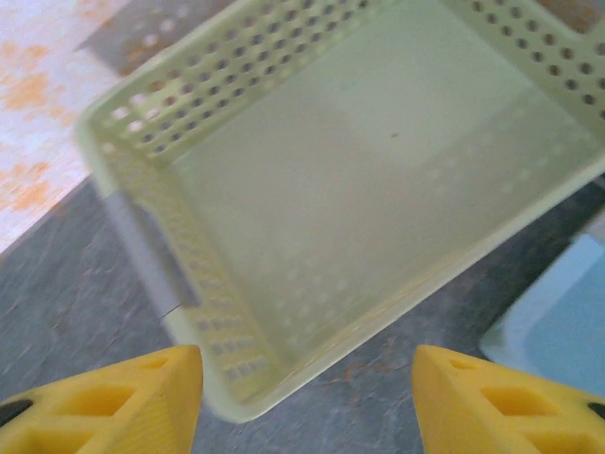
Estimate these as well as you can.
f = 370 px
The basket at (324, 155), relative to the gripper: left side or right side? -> Confirmed: right.
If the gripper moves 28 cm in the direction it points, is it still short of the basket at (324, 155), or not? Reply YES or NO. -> NO
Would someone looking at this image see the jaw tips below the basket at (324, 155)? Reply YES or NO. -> YES.
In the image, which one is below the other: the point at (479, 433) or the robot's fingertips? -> The point at (479, 433) appears below the robot's fingertips in the image.
